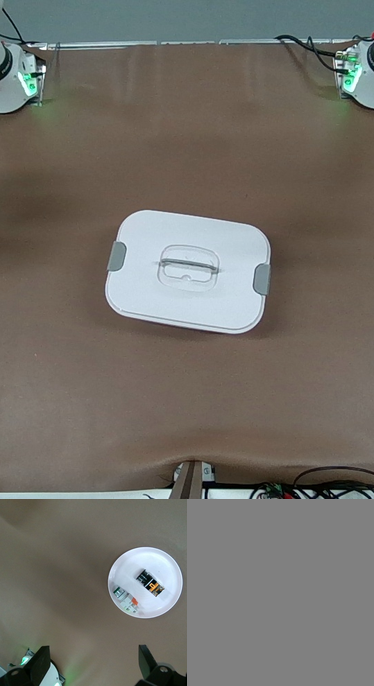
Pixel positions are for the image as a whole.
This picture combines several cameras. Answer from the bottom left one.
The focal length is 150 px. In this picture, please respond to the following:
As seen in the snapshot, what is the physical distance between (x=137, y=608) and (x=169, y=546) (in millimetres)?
173

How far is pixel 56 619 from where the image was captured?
20.46 inches

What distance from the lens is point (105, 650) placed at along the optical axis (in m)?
0.48

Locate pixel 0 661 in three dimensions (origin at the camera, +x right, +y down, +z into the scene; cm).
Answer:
(-41.0, 30.3, 68.8)

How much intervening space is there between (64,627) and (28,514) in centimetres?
36.9

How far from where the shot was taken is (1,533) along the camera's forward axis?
0.51 m

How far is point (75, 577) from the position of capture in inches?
17.97

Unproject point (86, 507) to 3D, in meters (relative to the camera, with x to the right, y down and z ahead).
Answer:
(-0.017, -0.224, 0.395)

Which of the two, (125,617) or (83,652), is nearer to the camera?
(125,617)

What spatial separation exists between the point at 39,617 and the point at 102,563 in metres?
0.30

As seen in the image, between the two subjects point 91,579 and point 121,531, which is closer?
point 121,531

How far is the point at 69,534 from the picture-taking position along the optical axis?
0.43m

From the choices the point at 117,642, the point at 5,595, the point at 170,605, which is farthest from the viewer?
the point at 5,595

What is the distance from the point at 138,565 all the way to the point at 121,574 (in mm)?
52

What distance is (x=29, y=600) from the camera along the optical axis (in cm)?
54.1

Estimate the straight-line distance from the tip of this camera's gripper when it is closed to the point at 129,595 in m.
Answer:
0.25

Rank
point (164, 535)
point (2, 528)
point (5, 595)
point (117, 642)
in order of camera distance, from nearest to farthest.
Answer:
point (164, 535), point (117, 642), point (2, 528), point (5, 595)

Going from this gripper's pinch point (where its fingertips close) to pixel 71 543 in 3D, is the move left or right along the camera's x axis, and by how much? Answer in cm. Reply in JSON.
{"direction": "left", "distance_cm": 6.3}

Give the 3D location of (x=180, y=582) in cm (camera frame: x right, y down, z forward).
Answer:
(21.1, -2.5, 34.9)

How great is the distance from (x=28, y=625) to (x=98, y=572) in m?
0.34

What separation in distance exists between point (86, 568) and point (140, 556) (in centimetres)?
15.5

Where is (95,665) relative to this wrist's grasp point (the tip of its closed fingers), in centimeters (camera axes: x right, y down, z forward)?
(0.8, 18.7, 34.6)

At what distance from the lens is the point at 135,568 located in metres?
0.39

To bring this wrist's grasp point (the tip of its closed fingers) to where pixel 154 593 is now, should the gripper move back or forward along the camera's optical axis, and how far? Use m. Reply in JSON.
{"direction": "forward", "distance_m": 0.192}

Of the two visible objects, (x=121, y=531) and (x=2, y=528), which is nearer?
(x=121, y=531)

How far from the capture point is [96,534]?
40.4cm

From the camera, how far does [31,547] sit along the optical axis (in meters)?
0.48
